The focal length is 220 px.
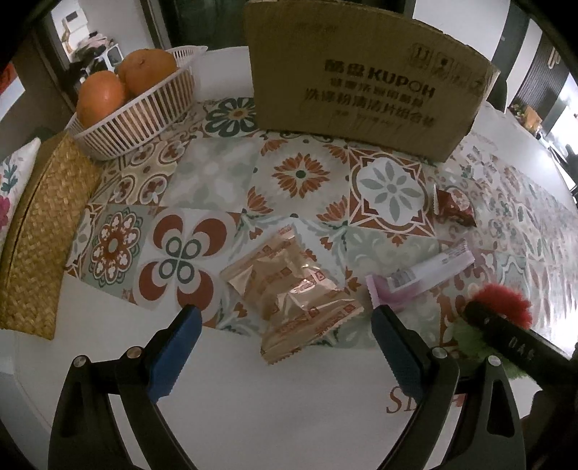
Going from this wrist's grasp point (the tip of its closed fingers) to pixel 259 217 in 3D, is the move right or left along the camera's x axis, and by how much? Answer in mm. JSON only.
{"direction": "left", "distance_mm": 23}

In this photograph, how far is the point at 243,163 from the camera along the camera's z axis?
213 mm

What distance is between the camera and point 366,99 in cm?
16.4

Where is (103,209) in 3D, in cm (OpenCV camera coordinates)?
(-22.5, -4.5, 20.2)

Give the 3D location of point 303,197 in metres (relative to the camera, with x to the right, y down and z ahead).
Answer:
(0.015, -0.043, 0.193)

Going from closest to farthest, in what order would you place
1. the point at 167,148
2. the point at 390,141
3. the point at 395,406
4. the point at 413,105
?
the point at 395,406 → the point at 413,105 → the point at 390,141 → the point at 167,148

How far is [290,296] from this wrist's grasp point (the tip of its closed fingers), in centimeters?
0.6

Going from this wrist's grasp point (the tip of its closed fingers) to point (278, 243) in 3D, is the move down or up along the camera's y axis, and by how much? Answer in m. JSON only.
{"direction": "up", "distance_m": 0.037}

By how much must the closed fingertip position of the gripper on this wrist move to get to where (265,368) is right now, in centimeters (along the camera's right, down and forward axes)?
(-1.5, 5.4, 1.3)

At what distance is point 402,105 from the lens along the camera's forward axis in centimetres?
15.8

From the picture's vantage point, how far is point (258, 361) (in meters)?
0.146

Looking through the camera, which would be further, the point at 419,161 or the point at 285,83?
the point at 419,161

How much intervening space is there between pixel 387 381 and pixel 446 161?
0.861 ft

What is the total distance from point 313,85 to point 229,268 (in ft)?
0.582

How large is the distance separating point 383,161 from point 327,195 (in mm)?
83

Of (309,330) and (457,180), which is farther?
(457,180)

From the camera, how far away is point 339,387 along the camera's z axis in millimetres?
136

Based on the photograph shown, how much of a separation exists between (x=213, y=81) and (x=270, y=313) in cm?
38.4

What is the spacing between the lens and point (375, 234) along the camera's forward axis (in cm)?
18.0

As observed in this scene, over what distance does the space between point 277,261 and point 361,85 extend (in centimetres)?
16.9

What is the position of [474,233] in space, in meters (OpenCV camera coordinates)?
(0.207, -0.014, 0.178)

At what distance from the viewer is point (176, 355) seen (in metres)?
0.078

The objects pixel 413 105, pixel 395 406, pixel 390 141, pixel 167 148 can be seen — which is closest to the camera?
pixel 395 406

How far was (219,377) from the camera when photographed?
0.140 metres

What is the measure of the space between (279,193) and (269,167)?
1.33 inches

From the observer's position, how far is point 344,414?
0.127 metres
